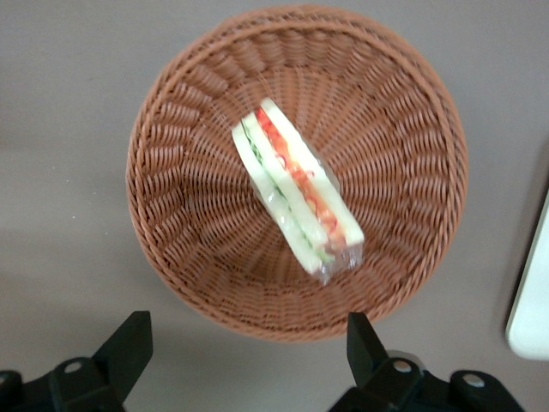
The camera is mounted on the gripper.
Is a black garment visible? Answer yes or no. no
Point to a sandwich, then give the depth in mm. x=296, y=202, 234 millimetres
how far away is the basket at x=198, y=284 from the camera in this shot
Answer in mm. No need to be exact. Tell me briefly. About 320 millimetres from the camera.
